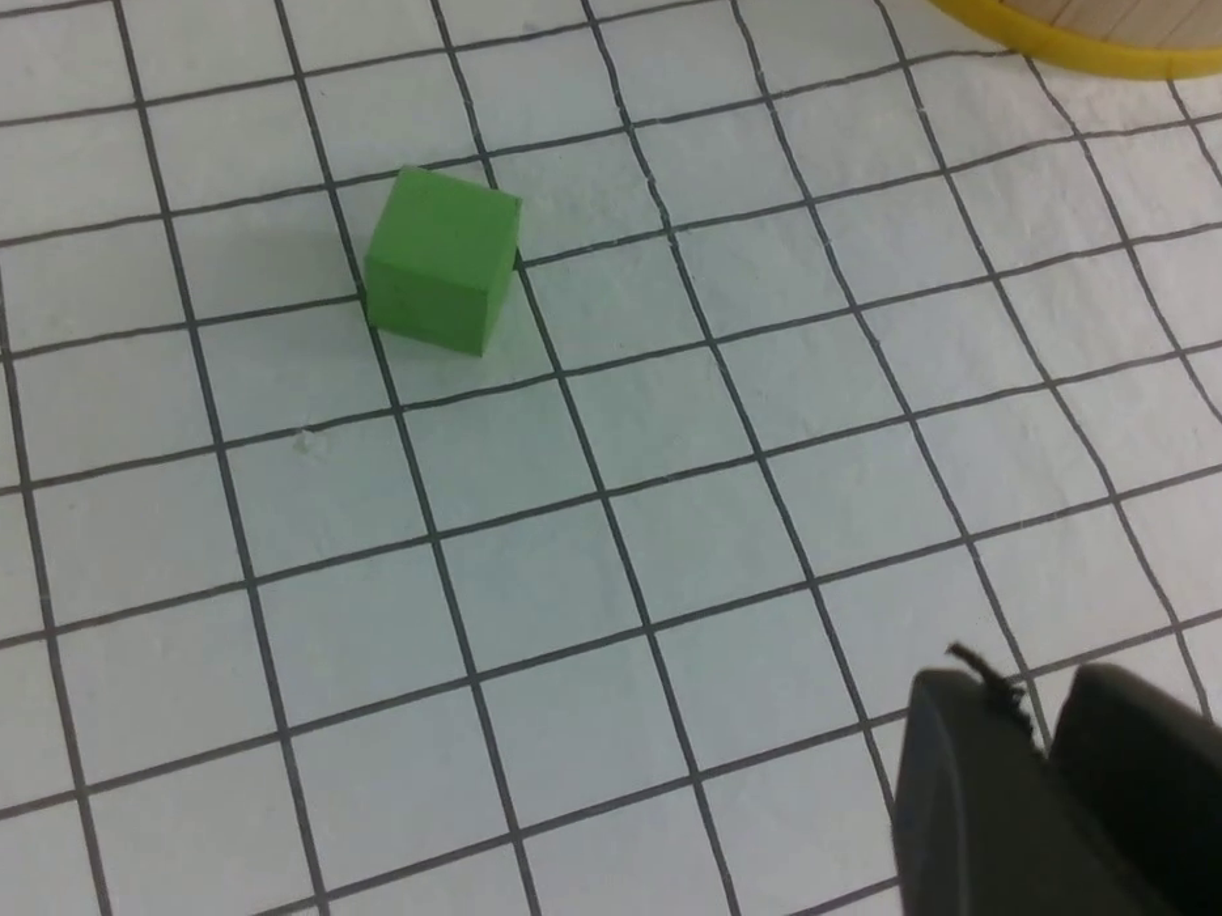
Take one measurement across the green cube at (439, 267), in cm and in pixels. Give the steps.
True size ≈ 4.9 cm
Edge pixels: (419, 340), (464, 179)
Size in the image = √((464 - 419)² + (340 - 179)²) = 167 px
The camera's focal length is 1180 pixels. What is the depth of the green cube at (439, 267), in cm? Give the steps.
Depth = focal length · true size / size in the image = 1180 · 4.9 / 167 = 34.6 cm
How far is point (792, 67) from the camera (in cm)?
40.8
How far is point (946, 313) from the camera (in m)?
0.386
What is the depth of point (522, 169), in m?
0.381
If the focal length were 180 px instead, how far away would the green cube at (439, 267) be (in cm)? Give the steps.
Depth = focal length · true size / size in the image = 180 · 4.9 / 167 = 5.3 cm
